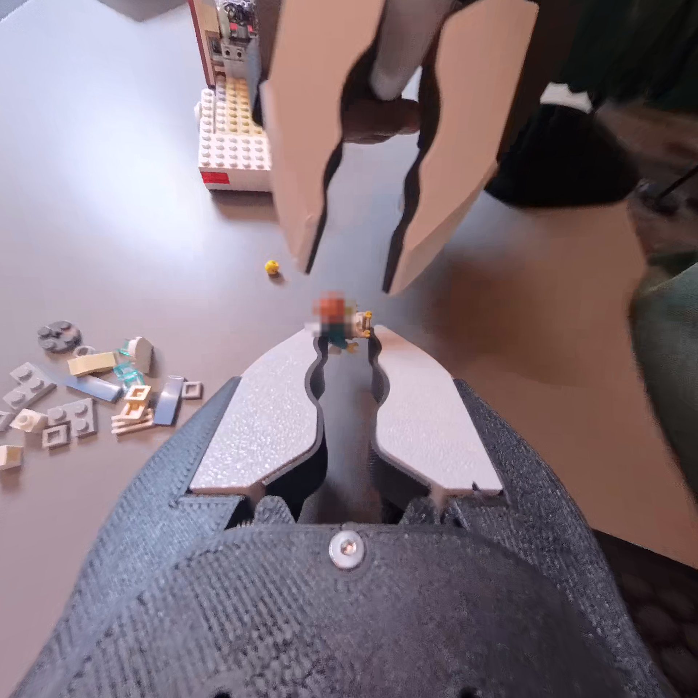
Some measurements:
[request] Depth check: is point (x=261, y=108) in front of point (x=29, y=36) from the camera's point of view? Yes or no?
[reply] yes
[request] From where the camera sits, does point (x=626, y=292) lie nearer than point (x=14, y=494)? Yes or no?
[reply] no
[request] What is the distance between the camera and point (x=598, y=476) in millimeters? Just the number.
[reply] 171
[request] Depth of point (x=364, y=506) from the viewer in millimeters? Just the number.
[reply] 142
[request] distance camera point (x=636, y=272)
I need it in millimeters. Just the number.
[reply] 250
